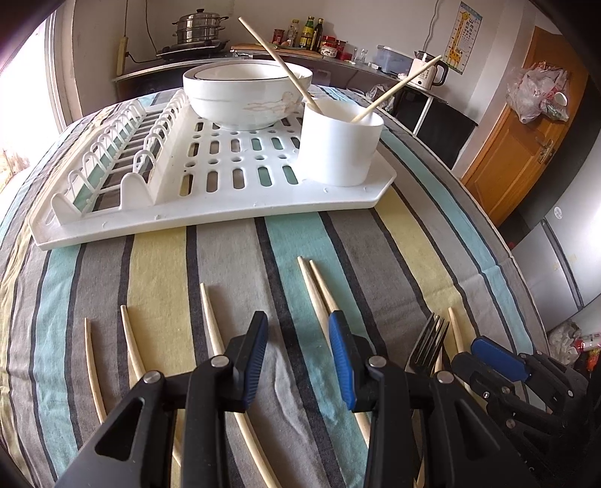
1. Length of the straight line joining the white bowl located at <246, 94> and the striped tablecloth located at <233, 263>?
roughly 163 mm
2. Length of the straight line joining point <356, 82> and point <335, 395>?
roughly 1711 mm
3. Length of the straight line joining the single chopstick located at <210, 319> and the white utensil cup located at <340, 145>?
roughly 149 mm
